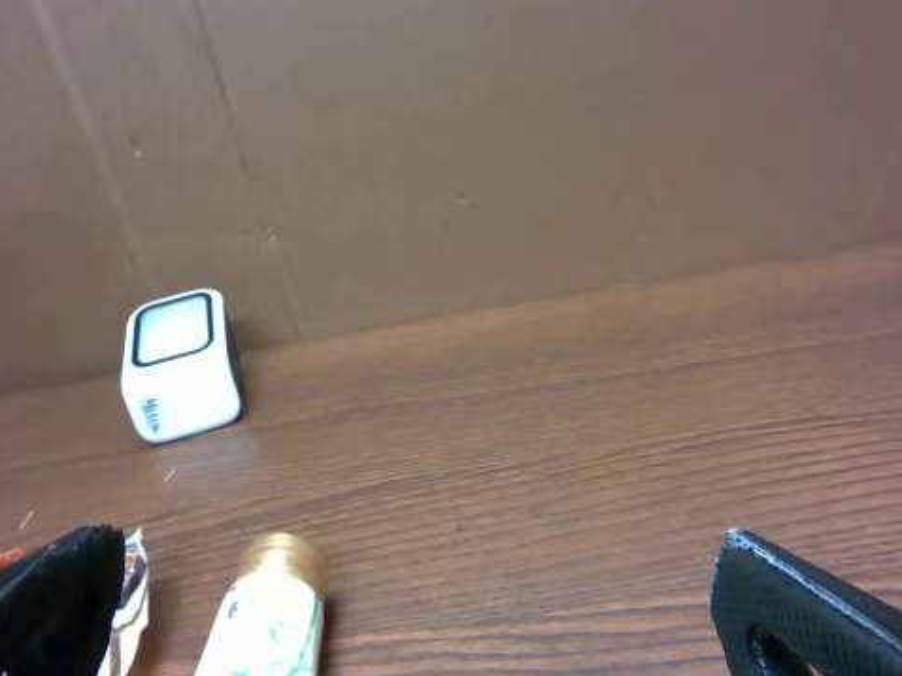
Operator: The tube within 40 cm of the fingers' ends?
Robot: Yes.
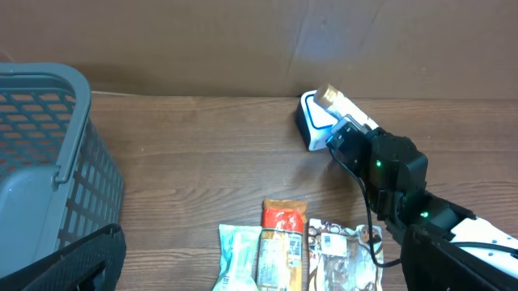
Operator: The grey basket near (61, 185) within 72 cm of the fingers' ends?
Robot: Yes.
